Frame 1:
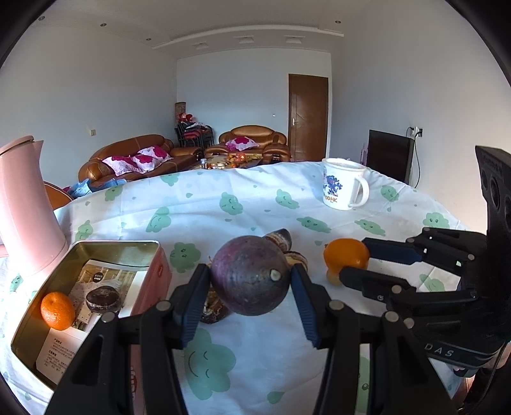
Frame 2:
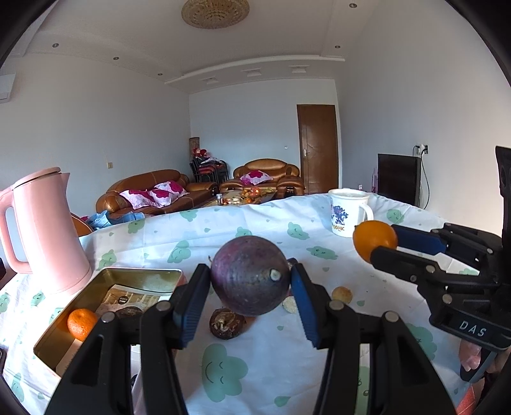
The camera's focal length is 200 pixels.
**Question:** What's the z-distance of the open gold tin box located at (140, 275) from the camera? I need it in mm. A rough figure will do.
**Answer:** 247

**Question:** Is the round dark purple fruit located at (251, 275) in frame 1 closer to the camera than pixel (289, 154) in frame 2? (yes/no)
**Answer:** yes

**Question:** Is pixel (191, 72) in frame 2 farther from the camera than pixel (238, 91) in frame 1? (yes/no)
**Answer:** no

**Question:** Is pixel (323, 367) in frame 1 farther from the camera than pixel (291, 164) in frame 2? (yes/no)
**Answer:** no

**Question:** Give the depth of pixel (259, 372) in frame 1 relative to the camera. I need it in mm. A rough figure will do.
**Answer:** 122

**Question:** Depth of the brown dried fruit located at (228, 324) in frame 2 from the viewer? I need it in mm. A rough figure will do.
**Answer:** 184

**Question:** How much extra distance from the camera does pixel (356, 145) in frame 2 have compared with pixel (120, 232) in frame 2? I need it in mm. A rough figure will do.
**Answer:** 2610

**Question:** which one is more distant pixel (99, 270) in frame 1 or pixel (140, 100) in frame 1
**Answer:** pixel (140, 100) in frame 1

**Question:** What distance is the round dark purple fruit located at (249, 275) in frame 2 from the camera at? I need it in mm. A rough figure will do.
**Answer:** 100

